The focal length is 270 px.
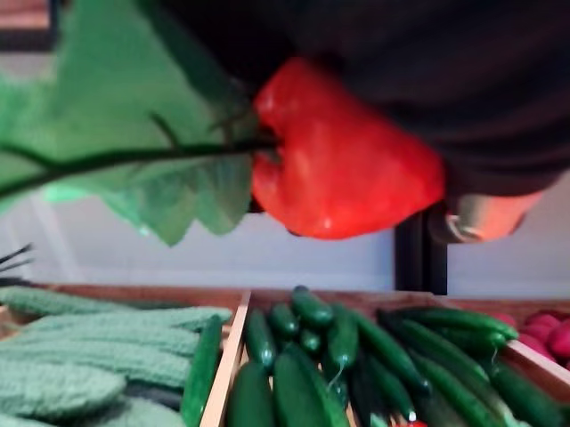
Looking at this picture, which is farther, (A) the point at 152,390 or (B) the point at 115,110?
(A) the point at 152,390

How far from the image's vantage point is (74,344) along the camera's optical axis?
0.302 metres

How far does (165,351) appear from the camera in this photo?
1.054ft

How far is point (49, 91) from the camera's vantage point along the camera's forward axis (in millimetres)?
93

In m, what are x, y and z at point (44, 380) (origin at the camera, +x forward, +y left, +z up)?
(0.193, 0.180, -0.115)

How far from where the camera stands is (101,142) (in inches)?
4.35

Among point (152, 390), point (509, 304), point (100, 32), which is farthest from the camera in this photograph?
point (509, 304)

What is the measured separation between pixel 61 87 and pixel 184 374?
276 mm

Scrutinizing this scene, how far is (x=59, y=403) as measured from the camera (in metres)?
0.181

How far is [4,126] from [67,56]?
1.31 inches

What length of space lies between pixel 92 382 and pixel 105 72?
8.33 inches

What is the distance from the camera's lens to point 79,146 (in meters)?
0.107

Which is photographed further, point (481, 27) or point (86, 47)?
point (86, 47)

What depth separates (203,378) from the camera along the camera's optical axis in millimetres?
256

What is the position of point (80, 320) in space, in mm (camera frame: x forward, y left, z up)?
(361, 284, -133)

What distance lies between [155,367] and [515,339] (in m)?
0.425

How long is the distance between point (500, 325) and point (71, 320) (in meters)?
0.561

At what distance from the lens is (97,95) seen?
10.1 cm

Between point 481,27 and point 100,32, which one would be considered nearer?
point 481,27

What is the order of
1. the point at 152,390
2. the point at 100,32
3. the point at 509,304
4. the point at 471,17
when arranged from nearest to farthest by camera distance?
the point at 471,17, the point at 100,32, the point at 152,390, the point at 509,304

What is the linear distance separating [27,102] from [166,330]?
12.69 inches

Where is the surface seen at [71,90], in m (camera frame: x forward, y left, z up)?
(0.097, 0.080, 0.047)

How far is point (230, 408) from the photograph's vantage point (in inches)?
9.44
